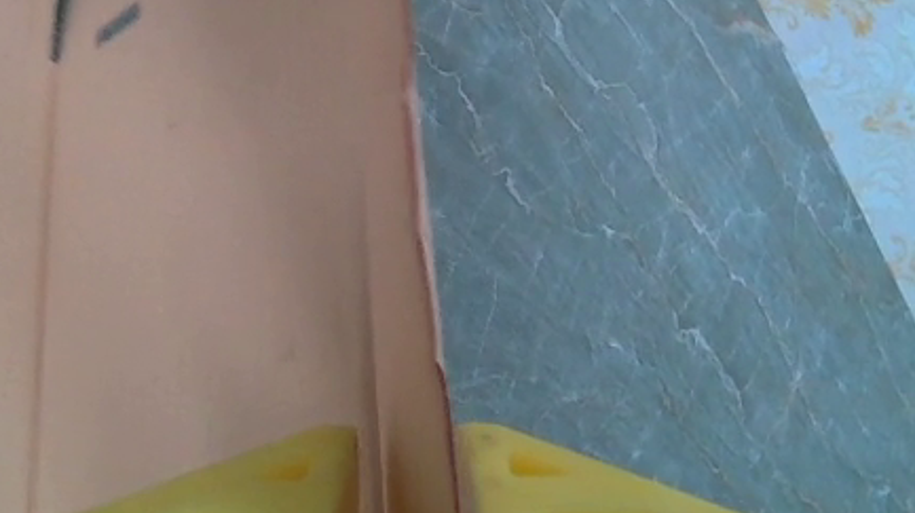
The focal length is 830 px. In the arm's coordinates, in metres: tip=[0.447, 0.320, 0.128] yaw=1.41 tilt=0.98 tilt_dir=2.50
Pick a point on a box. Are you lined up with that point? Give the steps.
Box: at (189, 182)
Spot straight below the gripper: (166, 469)
Error right in the image ≈ -0.005 m, ignoring height (the point only appears right of the landing spot because of the viewpoint)
Error up in the image ≈ 0.053 m
Image right, in the arm's axes = (cos(yaw), sin(yaw)) = (cos(1.41), sin(1.41)) = (0.160, 0.987)
Image up, in the arm's axes = (-sin(yaw), cos(yaw)) = (-0.987, 0.160)
Move = error right × image right + error up × image up = -0.005 × (0.160, 0.987) + 0.053 × (-0.987, 0.160) = (-0.053, 0.004) m
Goal = tip + move = (0.447, 0.320) + (-0.053, 0.004) = (0.394, 0.324) m
Length of the move = √((-0.053)² + 0.004²) = 0.053 m
Lined up (within 0.02 m)? 0.053 ≥ 0.02, so no
